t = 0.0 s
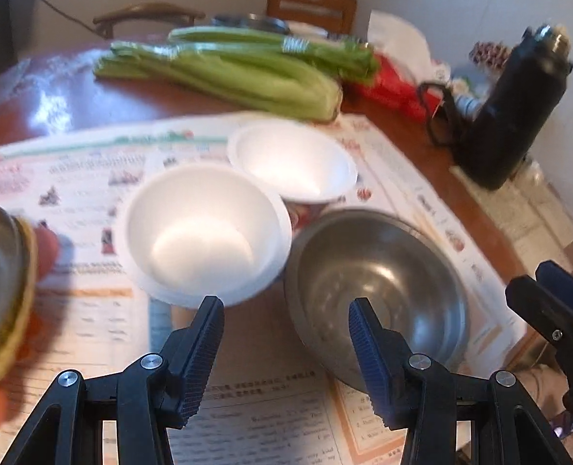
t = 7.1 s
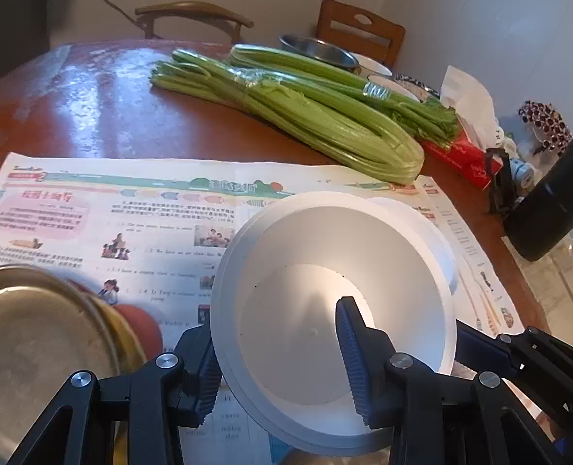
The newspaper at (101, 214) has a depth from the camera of 22 centimeters.
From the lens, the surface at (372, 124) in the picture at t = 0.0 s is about 43 centimeters away.
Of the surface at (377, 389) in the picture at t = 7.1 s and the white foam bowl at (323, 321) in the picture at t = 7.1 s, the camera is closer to the surface at (377, 389) in the picture at t = 7.1 s.
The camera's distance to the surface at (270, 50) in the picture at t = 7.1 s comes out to 44 centimeters.
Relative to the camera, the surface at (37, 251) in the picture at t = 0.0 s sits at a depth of 15 centimeters.
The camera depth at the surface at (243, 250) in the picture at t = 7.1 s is 11 centimeters.
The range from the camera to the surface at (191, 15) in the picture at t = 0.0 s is 95 centimeters.
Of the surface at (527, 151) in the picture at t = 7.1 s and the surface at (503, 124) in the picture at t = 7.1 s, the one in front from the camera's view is the surface at (527, 151) in the picture at t = 7.1 s.
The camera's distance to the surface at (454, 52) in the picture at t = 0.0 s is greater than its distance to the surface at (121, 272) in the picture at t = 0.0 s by 54 centimeters.
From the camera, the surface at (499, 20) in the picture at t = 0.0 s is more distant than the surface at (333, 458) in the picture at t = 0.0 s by 39 centimeters.
